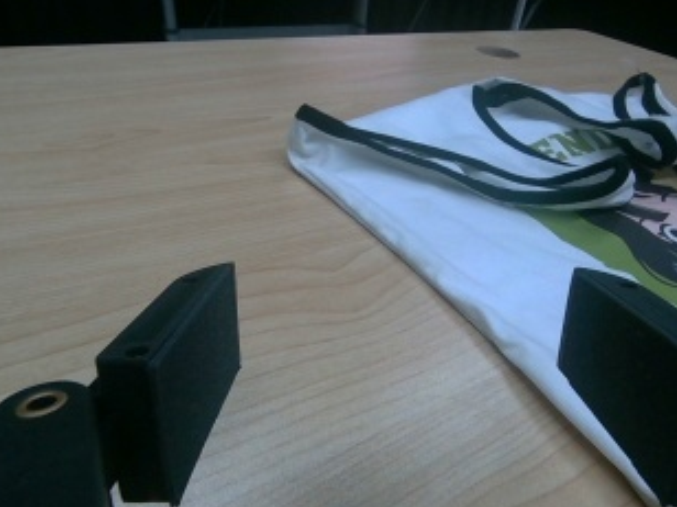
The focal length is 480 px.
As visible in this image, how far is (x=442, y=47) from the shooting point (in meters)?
0.522

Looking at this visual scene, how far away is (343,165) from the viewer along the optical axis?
26.5 cm

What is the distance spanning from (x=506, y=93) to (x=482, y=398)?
0.880ft

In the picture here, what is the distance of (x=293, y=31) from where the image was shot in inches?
72.69

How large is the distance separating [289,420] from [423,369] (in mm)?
48

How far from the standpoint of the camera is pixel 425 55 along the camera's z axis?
0.488 metres

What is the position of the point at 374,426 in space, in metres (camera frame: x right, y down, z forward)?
(0.011, 0.052, 0.143)

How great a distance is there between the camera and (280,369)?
0.157 meters

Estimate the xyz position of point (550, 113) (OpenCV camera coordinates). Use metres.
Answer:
(0.156, -0.104, 0.346)

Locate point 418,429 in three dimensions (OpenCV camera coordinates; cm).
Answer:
(2.4, 5.3, 14.3)

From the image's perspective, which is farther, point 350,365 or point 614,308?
point 350,365

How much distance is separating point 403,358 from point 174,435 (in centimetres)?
10.5

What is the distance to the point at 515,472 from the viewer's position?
134 mm

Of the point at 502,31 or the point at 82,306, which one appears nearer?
the point at 82,306

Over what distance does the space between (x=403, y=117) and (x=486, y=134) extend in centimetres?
5.7

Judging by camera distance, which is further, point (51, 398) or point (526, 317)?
point (526, 317)

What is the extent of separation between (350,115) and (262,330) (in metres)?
0.214

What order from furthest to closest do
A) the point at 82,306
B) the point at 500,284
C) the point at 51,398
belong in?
the point at 500,284, the point at 82,306, the point at 51,398

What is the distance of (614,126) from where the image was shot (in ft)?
1.007

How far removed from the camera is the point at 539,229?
0.233 m

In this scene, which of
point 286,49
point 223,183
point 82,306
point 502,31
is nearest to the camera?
point 82,306

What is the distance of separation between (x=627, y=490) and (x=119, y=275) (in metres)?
0.186

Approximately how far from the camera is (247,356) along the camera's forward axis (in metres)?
0.160
